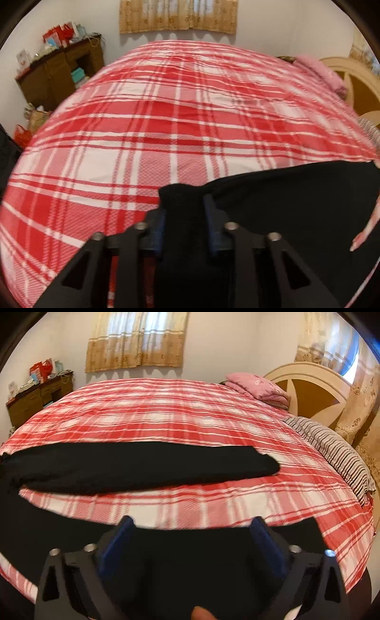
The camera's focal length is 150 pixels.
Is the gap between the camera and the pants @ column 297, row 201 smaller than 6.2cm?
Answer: no
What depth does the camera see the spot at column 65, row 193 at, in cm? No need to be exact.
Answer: ~11cm
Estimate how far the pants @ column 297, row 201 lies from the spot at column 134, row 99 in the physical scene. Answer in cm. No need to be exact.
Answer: ~26cm
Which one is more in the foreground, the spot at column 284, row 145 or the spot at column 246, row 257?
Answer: the spot at column 246, row 257
